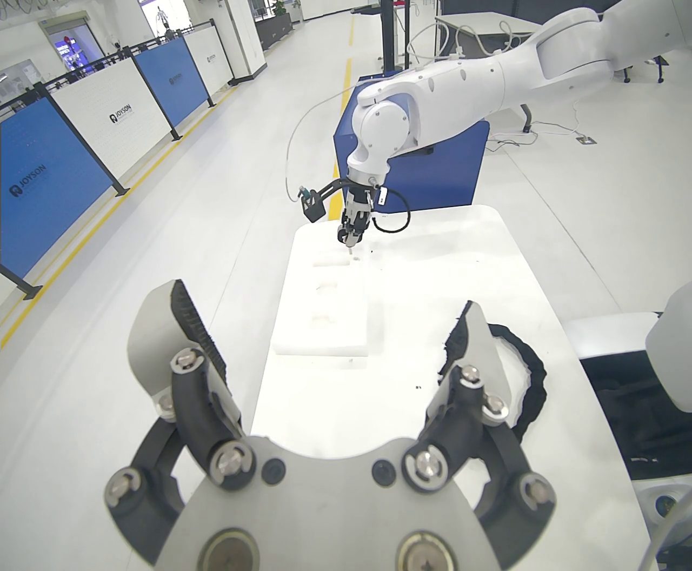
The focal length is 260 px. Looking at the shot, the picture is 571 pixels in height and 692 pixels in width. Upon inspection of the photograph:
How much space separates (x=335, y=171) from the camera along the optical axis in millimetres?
2259

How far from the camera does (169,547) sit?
1.83 inches

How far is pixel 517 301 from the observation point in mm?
536

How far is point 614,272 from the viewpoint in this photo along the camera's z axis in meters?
1.194

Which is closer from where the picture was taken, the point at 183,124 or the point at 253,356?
the point at 253,356

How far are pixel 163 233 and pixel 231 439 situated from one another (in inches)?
101.65

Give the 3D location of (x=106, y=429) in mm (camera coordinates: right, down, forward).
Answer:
(-1092, 675, 1180)

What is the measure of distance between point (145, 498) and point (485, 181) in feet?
7.425

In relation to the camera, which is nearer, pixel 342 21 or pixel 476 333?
pixel 476 333

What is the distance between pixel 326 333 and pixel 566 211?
182.3 centimetres

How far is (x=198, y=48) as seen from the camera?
4.182 metres

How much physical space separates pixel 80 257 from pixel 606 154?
4434 millimetres

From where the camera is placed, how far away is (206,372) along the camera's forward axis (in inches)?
3.18

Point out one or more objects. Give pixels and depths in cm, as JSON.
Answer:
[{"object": "lock", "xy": [532, 372], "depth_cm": 43.2}, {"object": "blue cabinet", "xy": [432, 162], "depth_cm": 71.8}]

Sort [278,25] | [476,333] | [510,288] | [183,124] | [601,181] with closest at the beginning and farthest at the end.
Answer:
[476,333] → [510,288] → [601,181] → [183,124] → [278,25]

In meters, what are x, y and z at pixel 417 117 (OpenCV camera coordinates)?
(0.131, -0.264, 0.384)

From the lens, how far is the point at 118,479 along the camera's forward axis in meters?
0.063

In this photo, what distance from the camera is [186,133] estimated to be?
386.1 cm
